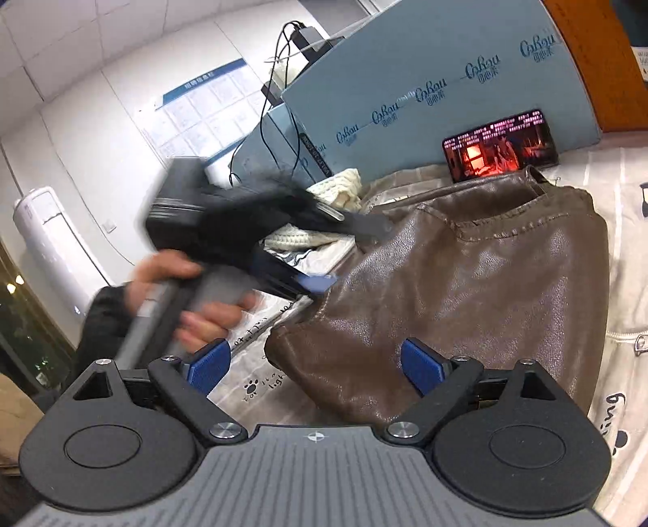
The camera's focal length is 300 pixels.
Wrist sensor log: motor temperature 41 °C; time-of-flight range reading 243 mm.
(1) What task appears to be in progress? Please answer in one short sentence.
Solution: A person appears to be using hand-held grippers to handle a garment on a fabric-covered surface.
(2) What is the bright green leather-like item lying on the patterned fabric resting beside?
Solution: It is brown, not green; a phone is beside it.
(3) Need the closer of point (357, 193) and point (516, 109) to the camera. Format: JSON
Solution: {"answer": "point (516, 109)"}
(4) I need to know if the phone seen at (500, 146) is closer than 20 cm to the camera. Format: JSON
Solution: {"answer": false}
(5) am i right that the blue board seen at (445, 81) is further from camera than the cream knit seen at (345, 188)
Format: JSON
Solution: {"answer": false}
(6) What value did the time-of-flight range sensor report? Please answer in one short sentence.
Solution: The time-of-flight range sensor reported 243 mm.
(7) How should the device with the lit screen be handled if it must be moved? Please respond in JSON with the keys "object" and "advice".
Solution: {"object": "phone", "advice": "Grip it gently by its edges, avoid pressing on the screen, and set it down on a stable surface."}
